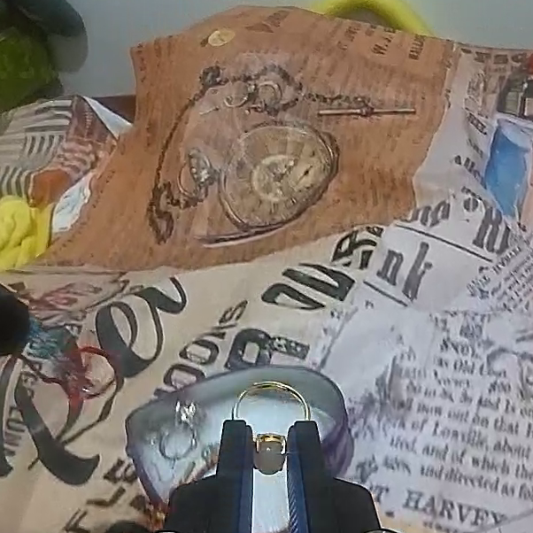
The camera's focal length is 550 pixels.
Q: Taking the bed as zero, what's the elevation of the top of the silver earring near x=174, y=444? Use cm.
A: 2.5 centimeters
